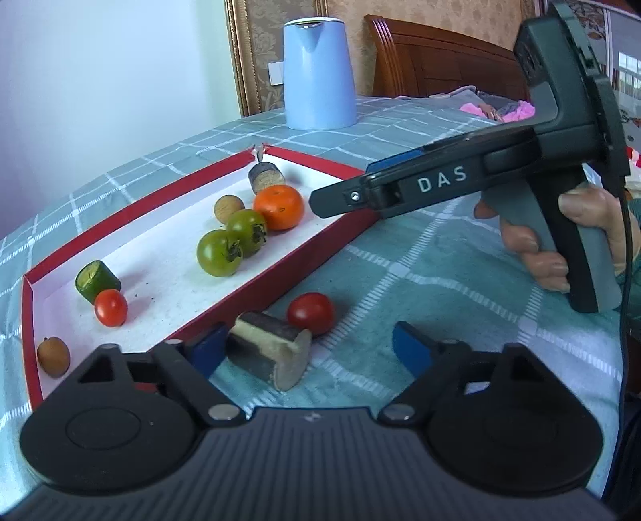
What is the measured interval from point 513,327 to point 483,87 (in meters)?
2.02

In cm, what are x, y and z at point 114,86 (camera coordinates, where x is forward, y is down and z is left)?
(75.2, -58.8, 69.2)

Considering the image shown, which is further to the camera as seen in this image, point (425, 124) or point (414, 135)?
point (425, 124)

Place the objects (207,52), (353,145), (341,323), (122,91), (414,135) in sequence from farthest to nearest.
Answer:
(207,52) → (122,91) → (414,135) → (353,145) → (341,323)

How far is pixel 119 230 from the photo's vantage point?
259 mm

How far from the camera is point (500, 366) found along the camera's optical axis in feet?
0.23

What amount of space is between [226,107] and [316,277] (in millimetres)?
1052

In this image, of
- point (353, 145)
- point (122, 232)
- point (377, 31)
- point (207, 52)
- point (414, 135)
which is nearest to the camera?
point (122, 232)

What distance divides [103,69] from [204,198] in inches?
35.86

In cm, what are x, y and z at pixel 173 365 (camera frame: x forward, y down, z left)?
(7.9, 3.3, 4.2)

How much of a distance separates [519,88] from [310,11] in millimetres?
2010

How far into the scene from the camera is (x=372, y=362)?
15.2 centimetres

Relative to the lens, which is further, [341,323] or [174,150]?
[174,150]

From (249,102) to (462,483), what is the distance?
44.20 inches

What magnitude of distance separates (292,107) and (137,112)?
696mm

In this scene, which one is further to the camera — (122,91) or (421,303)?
(122,91)

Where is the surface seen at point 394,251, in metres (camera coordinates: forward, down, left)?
(0.229, -0.002, -0.064)

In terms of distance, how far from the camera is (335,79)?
498 millimetres

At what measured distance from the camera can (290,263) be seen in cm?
18.8

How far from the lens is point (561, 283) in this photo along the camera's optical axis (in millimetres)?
144

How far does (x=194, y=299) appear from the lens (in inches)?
7.88

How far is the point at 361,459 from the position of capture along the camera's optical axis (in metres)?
0.05

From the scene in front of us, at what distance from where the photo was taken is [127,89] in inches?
30.99
